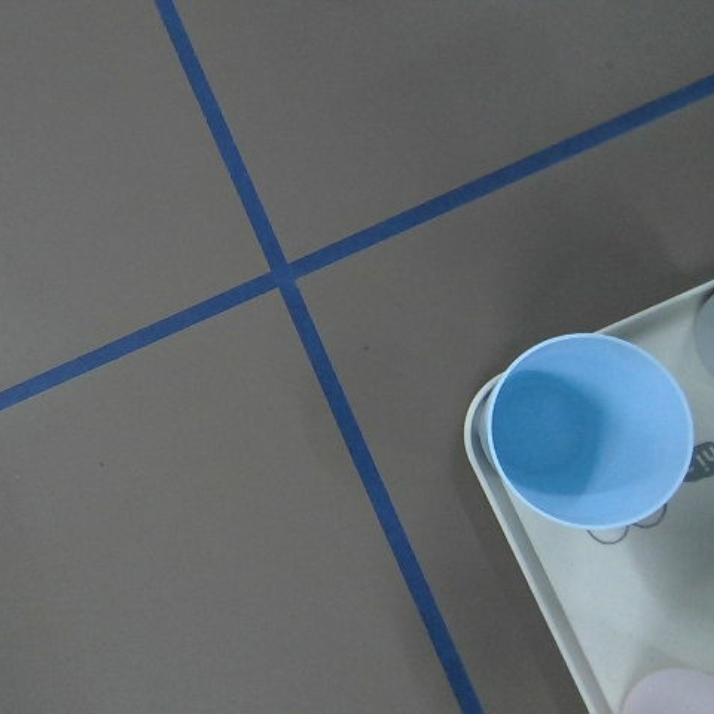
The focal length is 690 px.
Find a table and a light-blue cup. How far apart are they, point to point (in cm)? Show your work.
Table: at (84, 223), depth ~ 40.0 cm
Light-blue cup: at (588, 430), depth ~ 33.7 cm
Offset across the image ~ 28.6 cm
Depth offset = 40.0 - 33.7 = 6.3 cm
Total distance = sqrt(offset across the image**2 + depth offset**2) = sqrt(28.6**2 + 6.3**2) = 29.3 cm
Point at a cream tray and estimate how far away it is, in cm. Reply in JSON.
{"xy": [604, 613], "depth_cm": 33.9}
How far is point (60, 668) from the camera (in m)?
0.374
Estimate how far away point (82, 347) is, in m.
0.393
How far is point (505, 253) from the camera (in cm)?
36.7
